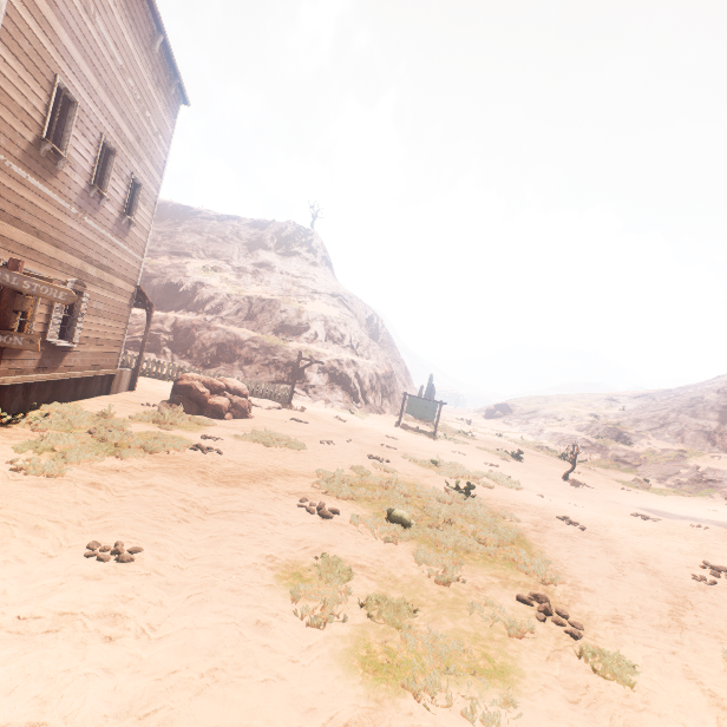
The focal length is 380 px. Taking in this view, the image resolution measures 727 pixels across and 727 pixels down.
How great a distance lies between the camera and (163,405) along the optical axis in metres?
12.4

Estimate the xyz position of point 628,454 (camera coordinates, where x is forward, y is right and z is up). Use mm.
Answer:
(26475, 18593, -6434)

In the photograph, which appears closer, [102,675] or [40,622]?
[102,675]

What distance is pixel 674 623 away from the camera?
5.94m

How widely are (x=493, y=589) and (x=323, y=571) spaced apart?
271 cm

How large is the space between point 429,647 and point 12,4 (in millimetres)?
11201

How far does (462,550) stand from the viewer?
22.8 ft

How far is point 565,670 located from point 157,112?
54.4 ft

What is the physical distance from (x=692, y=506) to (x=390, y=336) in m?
39.5

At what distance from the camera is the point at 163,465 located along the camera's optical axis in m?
7.49

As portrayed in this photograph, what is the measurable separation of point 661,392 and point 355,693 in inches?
2290

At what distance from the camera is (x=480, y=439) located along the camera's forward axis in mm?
27783

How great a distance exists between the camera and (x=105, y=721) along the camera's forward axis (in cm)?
262

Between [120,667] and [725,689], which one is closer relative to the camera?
[120,667]

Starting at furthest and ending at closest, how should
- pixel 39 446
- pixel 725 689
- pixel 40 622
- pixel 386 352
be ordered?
pixel 386 352, pixel 39 446, pixel 725 689, pixel 40 622

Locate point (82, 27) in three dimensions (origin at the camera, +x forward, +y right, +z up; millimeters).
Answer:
(7926, -5851, 6975)

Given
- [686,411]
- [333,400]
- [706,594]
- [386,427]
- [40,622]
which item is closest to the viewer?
[40,622]

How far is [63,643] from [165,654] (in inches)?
32.8

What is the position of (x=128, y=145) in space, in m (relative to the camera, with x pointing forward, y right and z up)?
(10.83, -6.71, 6.20)

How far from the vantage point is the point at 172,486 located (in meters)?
6.66

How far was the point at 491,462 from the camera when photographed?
704 inches

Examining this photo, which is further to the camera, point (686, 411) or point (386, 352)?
point (386, 352)

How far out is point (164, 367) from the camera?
64.4 feet
